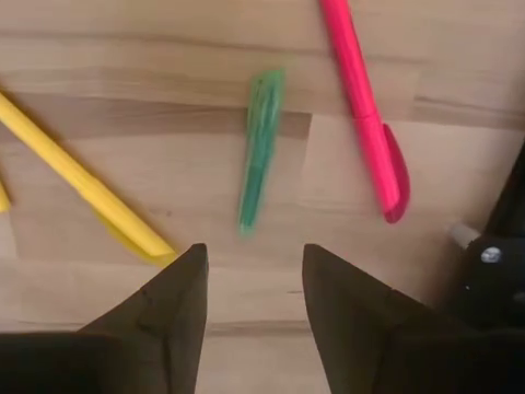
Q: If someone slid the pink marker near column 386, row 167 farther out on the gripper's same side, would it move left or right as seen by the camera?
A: Right.
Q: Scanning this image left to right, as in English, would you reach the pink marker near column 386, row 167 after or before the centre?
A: After.
